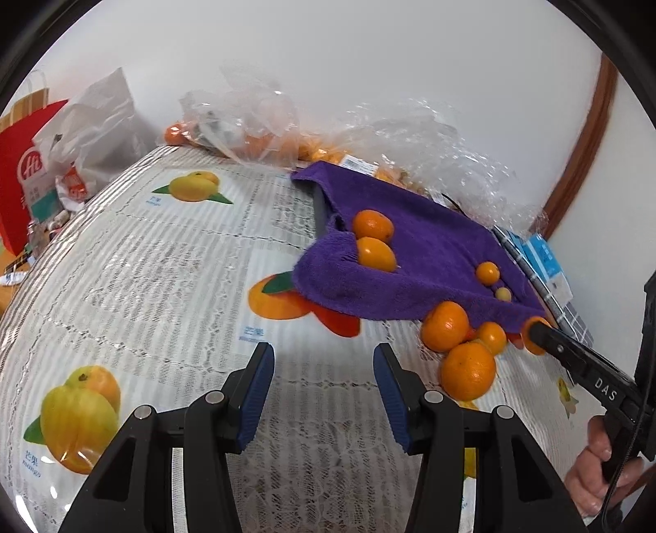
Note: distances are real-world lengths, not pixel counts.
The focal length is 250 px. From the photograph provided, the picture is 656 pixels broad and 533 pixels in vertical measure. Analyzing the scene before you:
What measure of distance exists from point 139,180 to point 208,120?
0.107 meters

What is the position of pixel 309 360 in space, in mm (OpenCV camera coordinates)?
(-9, 45, 147)

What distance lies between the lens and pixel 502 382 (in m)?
0.186

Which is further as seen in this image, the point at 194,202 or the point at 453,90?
the point at 453,90

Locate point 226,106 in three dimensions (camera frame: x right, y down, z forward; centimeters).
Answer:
(-10.7, -19.4, 20.9)

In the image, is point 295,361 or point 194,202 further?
point 194,202

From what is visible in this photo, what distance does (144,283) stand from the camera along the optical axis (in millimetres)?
138

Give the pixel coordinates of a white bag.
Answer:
(90, 126)

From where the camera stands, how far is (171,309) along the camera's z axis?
0.445 feet

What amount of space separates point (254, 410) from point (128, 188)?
0.267 m

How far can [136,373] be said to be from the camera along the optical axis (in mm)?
101

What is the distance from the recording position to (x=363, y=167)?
379mm

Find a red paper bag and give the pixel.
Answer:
(21, 172)

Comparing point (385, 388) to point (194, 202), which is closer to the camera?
point (385, 388)

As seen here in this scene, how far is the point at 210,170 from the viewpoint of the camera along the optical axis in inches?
10.47

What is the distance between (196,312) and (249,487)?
0.105 meters

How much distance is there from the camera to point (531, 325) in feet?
0.513

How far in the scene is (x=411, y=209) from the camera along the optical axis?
351 millimetres

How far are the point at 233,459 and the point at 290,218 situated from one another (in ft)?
0.705

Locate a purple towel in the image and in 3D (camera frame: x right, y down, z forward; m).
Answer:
(413, 249), at (0.106, -0.041, 0.283)
